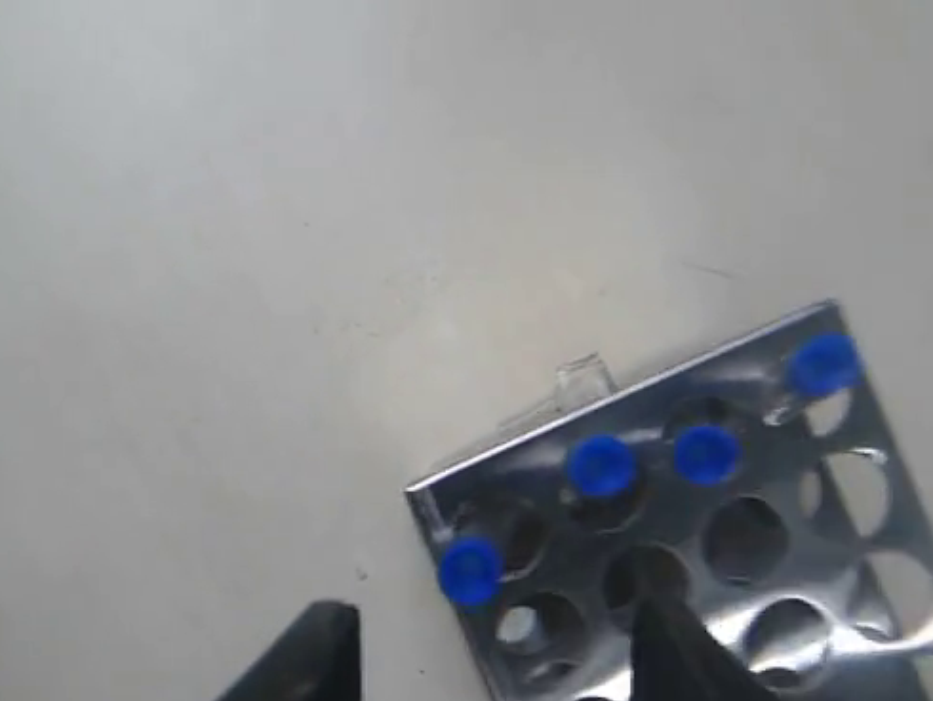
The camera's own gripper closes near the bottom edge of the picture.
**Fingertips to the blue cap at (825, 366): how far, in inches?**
4

